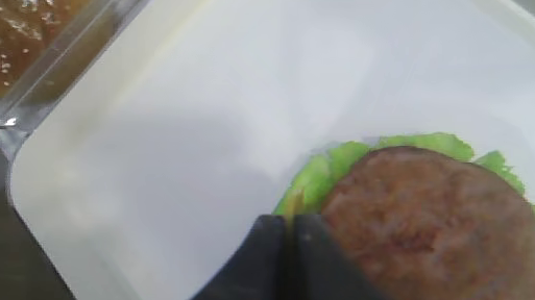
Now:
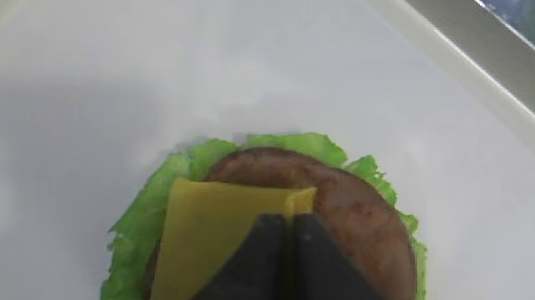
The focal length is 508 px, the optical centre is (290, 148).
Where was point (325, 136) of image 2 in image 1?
[452, 135]
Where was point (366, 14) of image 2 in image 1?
[483, 21]
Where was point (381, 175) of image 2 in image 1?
[508, 168]
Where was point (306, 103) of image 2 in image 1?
[428, 107]
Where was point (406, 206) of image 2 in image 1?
[533, 197]
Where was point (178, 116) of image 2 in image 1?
[313, 124]
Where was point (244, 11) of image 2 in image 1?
[367, 28]
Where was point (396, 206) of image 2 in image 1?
[525, 196]
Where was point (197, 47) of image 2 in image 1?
[326, 63]
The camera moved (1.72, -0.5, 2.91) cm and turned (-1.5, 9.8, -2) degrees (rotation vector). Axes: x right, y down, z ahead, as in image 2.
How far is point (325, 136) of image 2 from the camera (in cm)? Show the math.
In image 1: (452, 135)
Lens distortion: small
With the camera's turn undone = (452, 135) rotated by (1.5, -9.8, 2) degrees = (361, 126)
Shift in x = 361 - 325 = 36 px
Pixels from centre = 361 - 290 = 71 px
Depth = (focal length * move right - pixels from centre * move ahead) / shift = (508 * 1.72 - 71 * 2.91) / 36 = (873.76 - 206.61) / 36 = 667.15 / 36 = 18.5 cm
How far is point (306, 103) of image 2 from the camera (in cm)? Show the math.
In image 1: (428, 107)
Lens distortion: small
With the camera's turn undone = (428, 107) rotated by (1.5, -9.8, 2) degrees = (340, 98)
Shift in x = 340 - 306 = 34 px
Pixels from centre = 340 - 290 = 50 px
Depth = (focal length * move right - pixels from centre * move ahead) / shift = (508 * 1.72 - 50 * 2.91) / 34 = (873.76 - 145.5) / 34 = 728.26 / 34 = 21.4 cm
